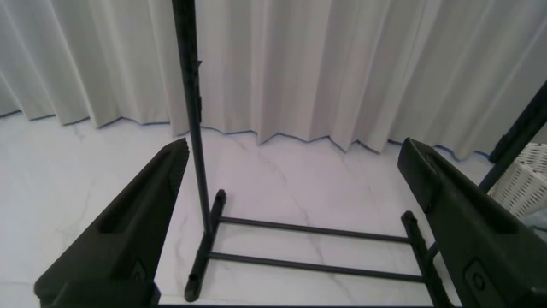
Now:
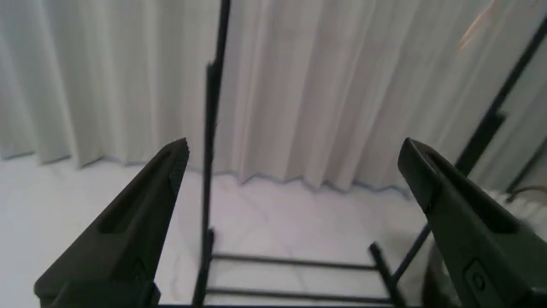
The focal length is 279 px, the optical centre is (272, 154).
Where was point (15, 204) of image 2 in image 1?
[37, 164]
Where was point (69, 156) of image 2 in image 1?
[88, 117]
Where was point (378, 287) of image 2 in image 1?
[409, 262]
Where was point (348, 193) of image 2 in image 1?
[382, 154]
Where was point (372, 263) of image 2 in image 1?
[403, 234]
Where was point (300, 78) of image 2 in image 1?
[322, 17]
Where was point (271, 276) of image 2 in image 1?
[283, 244]
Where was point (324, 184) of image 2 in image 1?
[355, 144]
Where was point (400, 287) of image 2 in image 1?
[436, 263]
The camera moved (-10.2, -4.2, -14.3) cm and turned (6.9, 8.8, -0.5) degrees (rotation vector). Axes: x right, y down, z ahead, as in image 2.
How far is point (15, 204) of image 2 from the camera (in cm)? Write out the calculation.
In image 1: (37, 164)
Lens distortion: small
Corrected for the turn = (37, 164) rotated by (-6.9, -8.8, 0.5) degrees = (-52, 200)
Parallax in x = -52 - 15 = -67 px
Pixels from centre = -52 - 272 = -324 px
Depth = (focal length * move right - pixels from centre * move ahead) / parallax = (279 * (-10.2) - (-324) * (-14.3)) / (-67) = (-2845.8 - 4633.2) / (-67) = -7479 / (-67) = 111.6 cm
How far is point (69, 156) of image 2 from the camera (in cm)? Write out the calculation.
In image 1: (88, 117)
Lens distortion: small
Corrected for the turn = (88, 117) rotated by (-6.9, -8.8, 0.5) degrees = (22, 146)
Parallax in x = 22 - 69 = -47 px
Pixels from centre = 22 - 272 = -250 px
Depth = (focal length * move right - pixels from centre * move ahead) / parallax = (279 * (-10.2) - (-250) * (-14.3)) / (-47) = (-2845.8 - 3575) / (-47) = -6420.8 / (-47) = 136.6 cm
